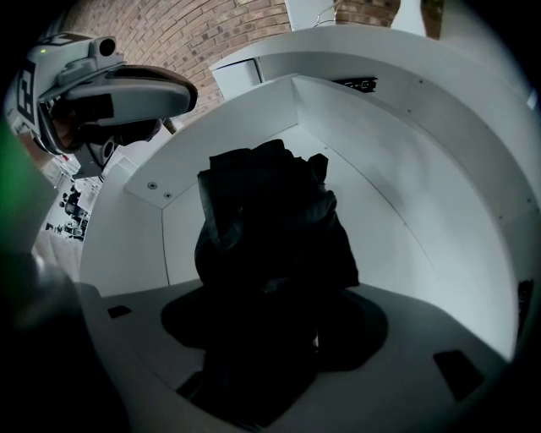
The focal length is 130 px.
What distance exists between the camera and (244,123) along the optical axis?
0.503ft

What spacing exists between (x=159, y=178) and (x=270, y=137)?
183mm

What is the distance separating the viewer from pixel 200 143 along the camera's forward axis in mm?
146

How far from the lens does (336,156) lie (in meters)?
0.15

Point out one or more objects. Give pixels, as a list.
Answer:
- black folded umbrella (271, 228)

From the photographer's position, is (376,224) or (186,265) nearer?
(376,224)

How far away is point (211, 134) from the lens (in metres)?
0.14

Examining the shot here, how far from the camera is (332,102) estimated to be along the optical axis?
9.9 centimetres

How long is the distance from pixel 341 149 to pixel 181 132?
19.8 cm

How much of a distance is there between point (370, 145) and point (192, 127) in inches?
7.76

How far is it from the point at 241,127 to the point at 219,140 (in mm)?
36

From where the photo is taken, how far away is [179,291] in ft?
0.23

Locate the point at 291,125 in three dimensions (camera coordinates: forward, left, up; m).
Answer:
(0.185, -0.033, 0.148)

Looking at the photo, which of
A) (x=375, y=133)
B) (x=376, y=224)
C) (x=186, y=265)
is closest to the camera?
(x=375, y=133)

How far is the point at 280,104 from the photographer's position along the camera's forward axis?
0.489 ft

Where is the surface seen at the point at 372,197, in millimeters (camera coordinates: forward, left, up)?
(116, -108, 19)

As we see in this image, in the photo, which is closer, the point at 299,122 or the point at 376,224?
the point at 376,224

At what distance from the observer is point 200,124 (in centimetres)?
12.7
